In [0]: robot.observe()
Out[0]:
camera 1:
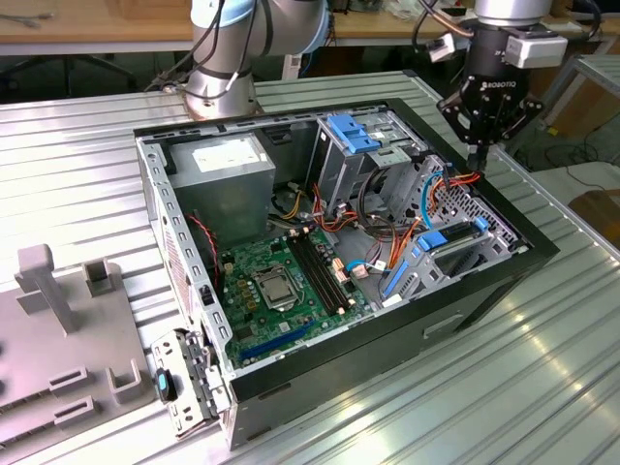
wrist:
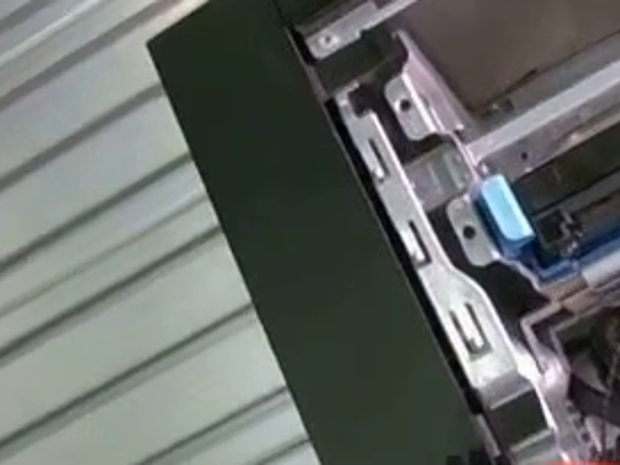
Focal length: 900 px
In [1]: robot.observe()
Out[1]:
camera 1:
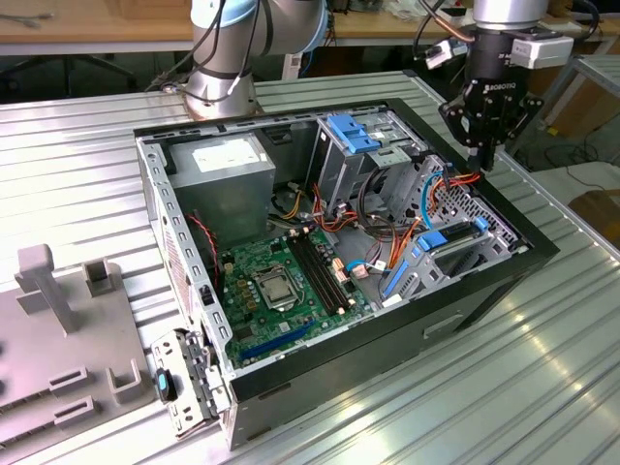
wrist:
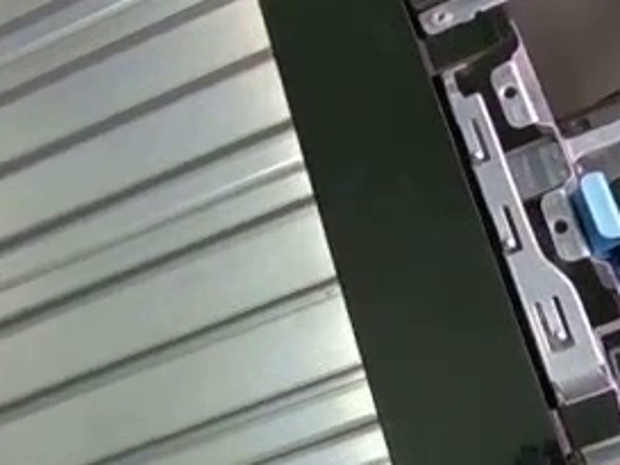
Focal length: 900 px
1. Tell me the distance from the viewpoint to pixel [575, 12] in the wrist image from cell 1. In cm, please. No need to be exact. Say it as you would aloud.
twenty-six centimetres
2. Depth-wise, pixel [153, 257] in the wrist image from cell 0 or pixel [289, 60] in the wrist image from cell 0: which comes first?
pixel [289, 60] in the wrist image from cell 0
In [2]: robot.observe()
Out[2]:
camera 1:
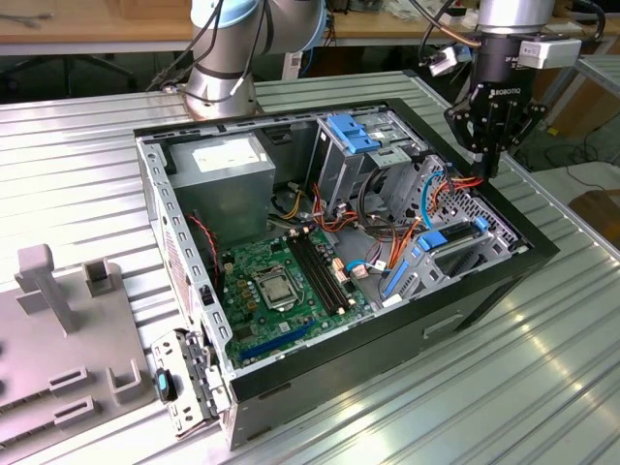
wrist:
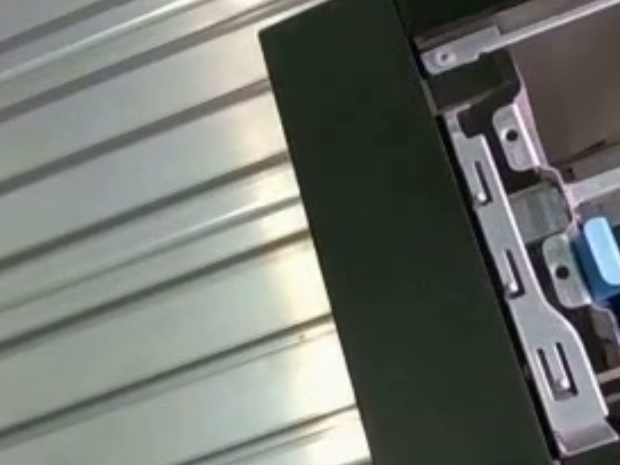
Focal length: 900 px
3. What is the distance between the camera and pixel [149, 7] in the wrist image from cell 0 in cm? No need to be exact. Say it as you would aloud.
forty-six centimetres
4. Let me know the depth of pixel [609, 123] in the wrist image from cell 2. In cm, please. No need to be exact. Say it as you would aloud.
thirty-three centimetres
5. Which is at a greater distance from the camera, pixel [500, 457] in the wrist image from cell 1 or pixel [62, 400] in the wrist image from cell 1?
pixel [62, 400] in the wrist image from cell 1
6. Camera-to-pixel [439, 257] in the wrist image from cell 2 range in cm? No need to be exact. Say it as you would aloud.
twenty centimetres
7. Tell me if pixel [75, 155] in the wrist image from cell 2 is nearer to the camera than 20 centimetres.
no
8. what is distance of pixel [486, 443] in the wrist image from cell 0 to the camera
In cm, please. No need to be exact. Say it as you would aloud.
nineteen centimetres
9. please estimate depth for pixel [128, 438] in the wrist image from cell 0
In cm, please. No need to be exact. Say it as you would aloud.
forty-three centimetres
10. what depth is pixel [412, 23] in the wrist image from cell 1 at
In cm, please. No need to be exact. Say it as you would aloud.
twenty-one centimetres
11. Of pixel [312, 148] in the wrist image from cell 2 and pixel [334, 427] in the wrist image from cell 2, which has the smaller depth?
pixel [312, 148] in the wrist image from cell 2
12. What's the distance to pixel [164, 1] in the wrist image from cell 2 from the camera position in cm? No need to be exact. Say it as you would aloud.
forty-seven centimetres
